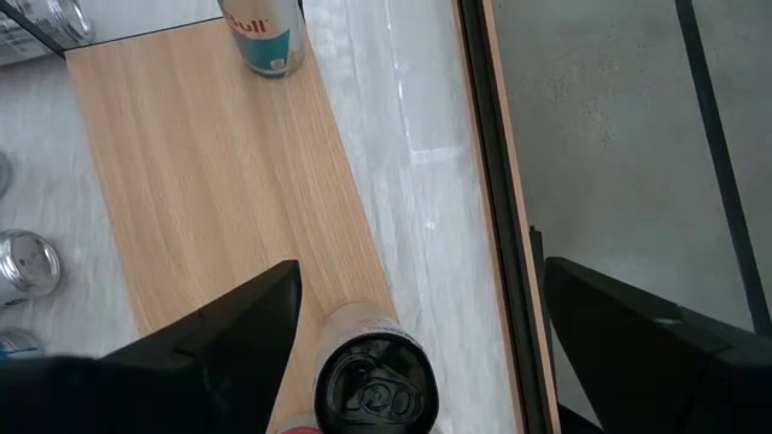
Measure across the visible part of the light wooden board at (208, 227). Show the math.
Actual size ≈ 19.3 cm
Edges: (119, 253), (354, 185)
Size in the image = √((354 - 119)² + (253 - 185)²) = 245 px
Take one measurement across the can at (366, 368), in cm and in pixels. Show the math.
Actual size ≈ 4.8 cm
Edges: (317, 368), (431, 368)
Size in the image = 431 - 317 = 114 px
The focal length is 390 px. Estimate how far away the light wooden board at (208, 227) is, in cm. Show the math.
Distance = focal length · actual size / size in the image = 390 · 19.3 / 245 = 30.7 cm
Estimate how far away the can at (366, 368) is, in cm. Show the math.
Distance = focal length · actual size / size in the image = 390 · 4.8 / 114 = 16.4 cm
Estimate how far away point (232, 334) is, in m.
0.068
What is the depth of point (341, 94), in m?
0.389
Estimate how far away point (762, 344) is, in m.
0.061
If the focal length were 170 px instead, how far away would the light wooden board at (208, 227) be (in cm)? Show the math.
Distance = focal length · actual size / size in the image = 170 · 19.3 / 245 = 13.4 cm
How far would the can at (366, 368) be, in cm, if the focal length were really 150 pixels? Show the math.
Distance = focal length · actual size / size in the image = 150 · 4.8 / 114 = 6.3 cm
